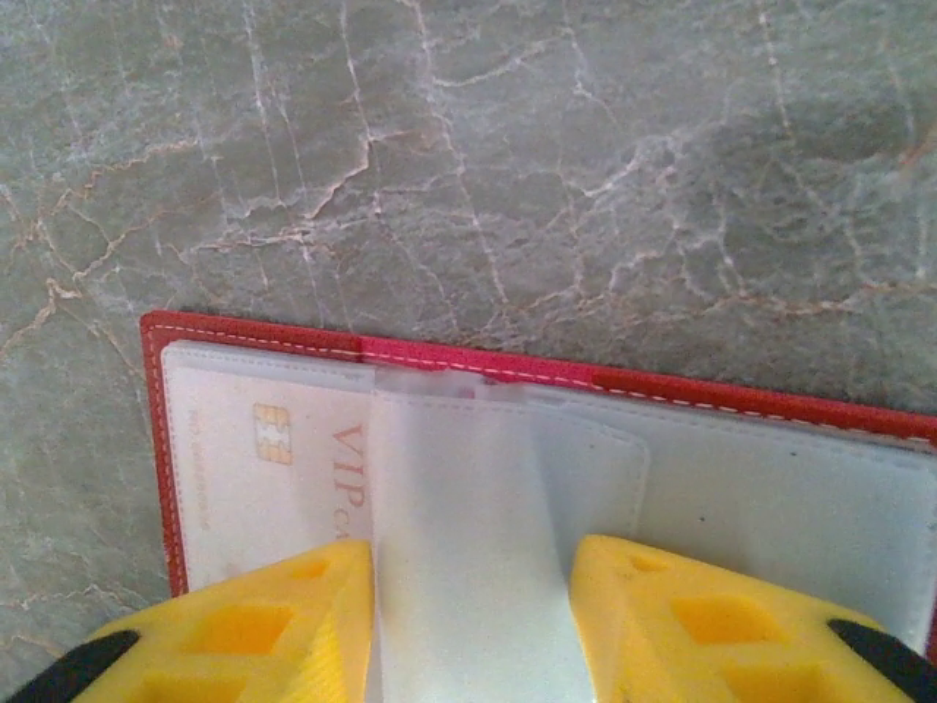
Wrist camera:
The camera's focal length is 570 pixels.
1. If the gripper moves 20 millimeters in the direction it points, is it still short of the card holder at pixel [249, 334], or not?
Yes
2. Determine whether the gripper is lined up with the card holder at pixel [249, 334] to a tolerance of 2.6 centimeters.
No
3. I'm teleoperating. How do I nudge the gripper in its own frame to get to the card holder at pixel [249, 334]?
It's 4.6 centimeters to the left, 2.4 centimeters up and 3.7 centimeters forward.
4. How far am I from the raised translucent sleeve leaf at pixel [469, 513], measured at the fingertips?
0.8 centimeters away.
